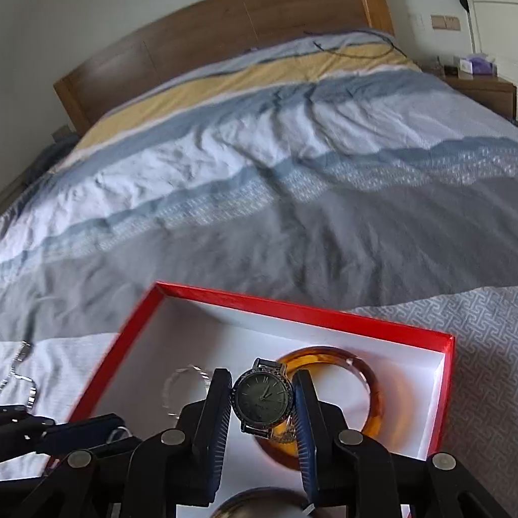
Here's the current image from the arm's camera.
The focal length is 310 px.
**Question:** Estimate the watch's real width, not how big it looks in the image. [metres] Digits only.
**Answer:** 0.022

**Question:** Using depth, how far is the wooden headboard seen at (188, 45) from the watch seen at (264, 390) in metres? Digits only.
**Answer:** 1.676

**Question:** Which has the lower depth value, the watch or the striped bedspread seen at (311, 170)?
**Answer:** watch

